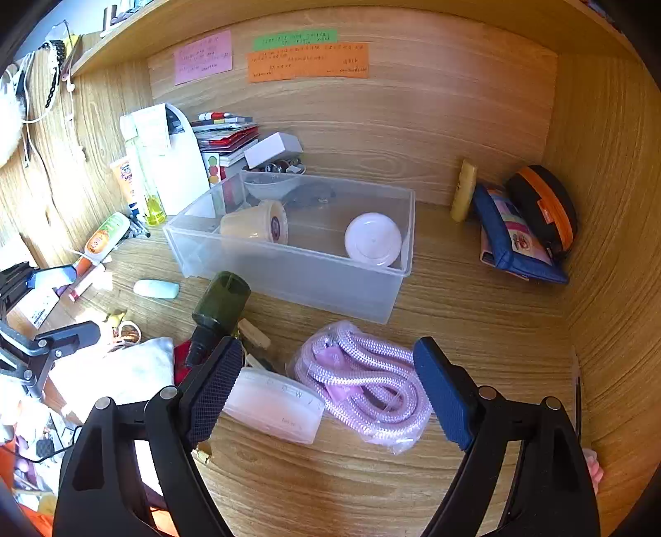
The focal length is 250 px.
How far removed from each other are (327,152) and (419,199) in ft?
0.593

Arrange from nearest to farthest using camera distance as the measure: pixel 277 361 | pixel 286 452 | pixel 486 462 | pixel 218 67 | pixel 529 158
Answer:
pixel 486 462
pixel 286 452
pixel 277 361
pixel 529 158
pixel 218 67

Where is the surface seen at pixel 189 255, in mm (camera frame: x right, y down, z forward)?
(-157, -22, 261)

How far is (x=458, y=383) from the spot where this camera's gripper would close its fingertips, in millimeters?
71

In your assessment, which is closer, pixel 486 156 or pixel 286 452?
pixel 286 452

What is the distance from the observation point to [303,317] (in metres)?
0.249

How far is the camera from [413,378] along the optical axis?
170 mm

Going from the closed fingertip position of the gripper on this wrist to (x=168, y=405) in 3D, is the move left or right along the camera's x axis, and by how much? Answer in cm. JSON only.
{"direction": "left", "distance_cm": 5.0}

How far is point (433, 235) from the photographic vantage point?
1.138 ft

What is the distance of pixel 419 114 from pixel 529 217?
22.6 cm

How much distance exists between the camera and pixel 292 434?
0.399ft

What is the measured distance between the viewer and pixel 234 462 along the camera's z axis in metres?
0.143

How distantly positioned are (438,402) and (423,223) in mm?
337

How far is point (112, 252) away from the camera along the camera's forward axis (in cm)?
33.9

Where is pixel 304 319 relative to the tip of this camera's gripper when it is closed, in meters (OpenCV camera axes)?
(-0.023, 0.007, 0.118)

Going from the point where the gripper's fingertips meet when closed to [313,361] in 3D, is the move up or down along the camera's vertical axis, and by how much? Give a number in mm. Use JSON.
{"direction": "down", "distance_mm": 29}

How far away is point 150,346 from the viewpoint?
0.179 meters

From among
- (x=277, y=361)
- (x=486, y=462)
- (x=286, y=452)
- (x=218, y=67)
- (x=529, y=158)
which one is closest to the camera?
(x=486, y=462)

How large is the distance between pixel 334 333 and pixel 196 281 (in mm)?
191

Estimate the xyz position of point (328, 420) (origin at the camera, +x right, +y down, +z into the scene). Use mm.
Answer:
(1, 111, 172)

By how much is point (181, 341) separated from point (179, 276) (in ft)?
0.348

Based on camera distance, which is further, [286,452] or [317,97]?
[317,97]

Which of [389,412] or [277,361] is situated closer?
[389,412]

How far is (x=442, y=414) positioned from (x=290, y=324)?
184 millimetres

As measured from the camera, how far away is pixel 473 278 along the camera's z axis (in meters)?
0.282

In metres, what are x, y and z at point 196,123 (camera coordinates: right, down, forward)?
(-0.234, -0.271, 0.356)

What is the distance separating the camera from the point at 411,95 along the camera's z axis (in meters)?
0.306
